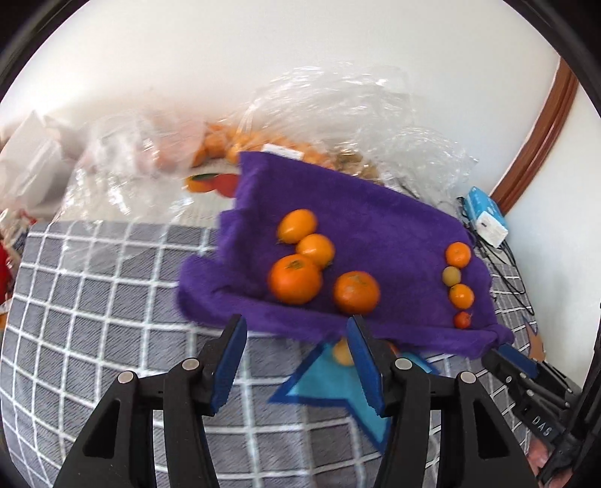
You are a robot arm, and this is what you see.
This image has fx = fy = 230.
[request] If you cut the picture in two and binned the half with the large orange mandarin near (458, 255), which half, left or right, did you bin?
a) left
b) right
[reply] b)
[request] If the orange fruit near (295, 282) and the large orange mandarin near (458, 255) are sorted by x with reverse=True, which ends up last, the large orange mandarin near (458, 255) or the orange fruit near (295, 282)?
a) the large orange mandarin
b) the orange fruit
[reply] b)
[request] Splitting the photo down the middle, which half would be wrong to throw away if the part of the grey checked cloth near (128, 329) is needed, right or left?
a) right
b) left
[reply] b)
